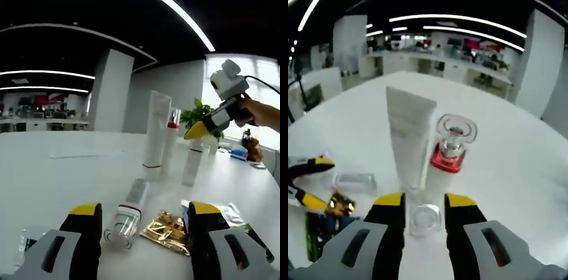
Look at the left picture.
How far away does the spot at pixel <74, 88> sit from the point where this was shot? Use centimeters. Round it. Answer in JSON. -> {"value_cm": 398}
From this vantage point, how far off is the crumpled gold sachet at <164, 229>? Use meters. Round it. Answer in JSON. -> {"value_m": 0.12}
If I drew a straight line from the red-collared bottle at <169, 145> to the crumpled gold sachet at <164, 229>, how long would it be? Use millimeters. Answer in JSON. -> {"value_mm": 189}
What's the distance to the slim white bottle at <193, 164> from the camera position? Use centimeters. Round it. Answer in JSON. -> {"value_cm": 24}
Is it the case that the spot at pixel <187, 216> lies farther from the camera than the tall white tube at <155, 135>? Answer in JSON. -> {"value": false}
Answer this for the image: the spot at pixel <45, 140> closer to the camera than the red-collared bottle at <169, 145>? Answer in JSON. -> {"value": false}
